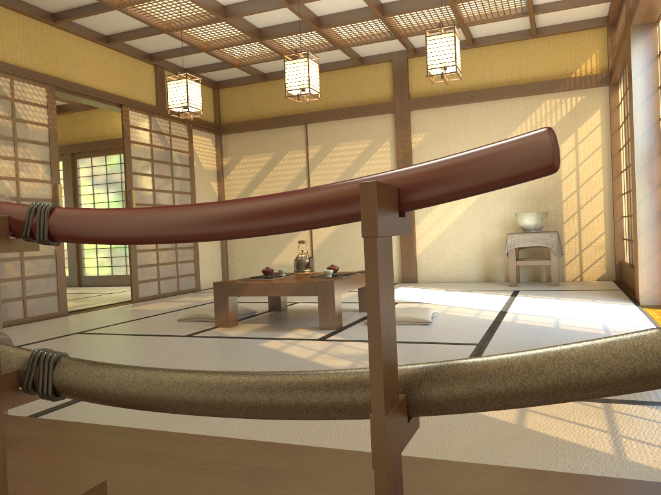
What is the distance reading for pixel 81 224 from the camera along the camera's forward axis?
3.04 feet

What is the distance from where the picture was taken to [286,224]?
2.61ft

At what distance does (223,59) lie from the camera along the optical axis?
23.2ft

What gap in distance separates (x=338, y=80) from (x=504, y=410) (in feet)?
20.8

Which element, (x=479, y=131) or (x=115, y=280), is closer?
(x=479, y=131)

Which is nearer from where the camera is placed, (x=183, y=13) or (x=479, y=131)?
(x=183, y=13)

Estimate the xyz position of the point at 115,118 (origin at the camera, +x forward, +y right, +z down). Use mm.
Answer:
(9165, -3446, -2072)

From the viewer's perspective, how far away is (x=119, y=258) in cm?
927

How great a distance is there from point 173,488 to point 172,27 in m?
5.68

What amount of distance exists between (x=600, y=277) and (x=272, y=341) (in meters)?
4.57

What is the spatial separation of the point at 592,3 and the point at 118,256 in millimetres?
7489

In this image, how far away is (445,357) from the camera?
9.89ft

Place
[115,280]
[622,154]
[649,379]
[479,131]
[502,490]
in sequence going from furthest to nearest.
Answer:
[115,280] > [479,131] > [622,154] > [502,490] > [649,379]

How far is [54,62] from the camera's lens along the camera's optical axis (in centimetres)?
574

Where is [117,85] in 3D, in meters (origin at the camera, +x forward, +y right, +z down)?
(6.57, -2.44, -1.86)

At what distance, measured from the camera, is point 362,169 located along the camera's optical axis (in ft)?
25.1

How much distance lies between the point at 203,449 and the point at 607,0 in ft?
20.0

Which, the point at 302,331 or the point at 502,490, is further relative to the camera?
the point at 302,331

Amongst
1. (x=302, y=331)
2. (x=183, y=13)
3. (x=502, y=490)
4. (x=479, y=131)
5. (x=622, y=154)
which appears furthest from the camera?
(x=479, y=131)

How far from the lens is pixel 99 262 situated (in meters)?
9.43

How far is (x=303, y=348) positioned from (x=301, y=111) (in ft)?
17.0

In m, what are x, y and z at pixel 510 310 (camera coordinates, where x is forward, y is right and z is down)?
(4.55, 1.43, 0.51)

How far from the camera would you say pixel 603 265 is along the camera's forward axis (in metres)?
6.61
